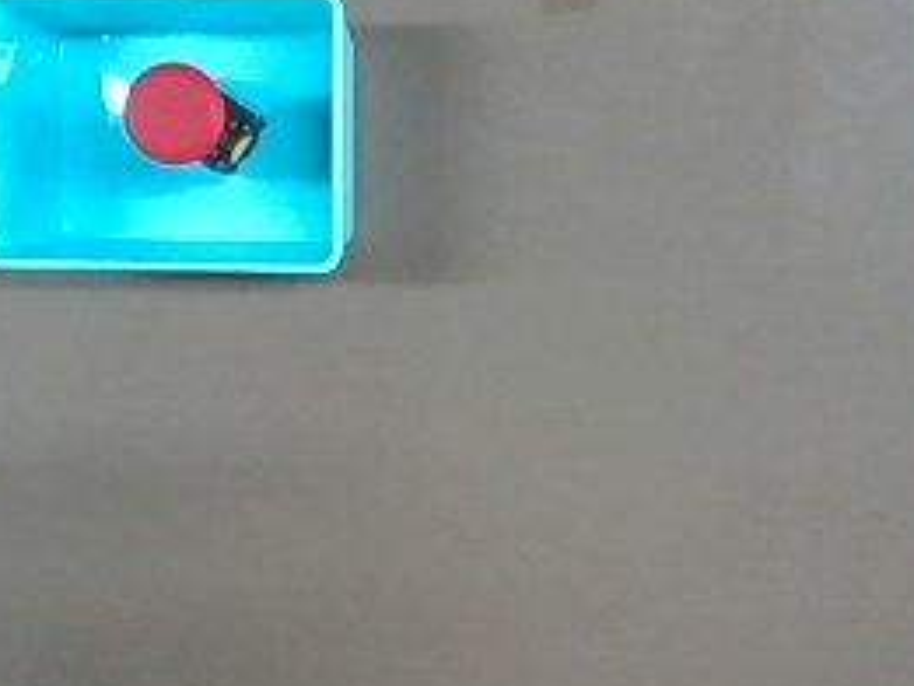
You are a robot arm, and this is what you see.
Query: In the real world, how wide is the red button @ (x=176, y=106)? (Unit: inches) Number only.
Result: 1.5
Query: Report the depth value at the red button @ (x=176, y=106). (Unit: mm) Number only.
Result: 509
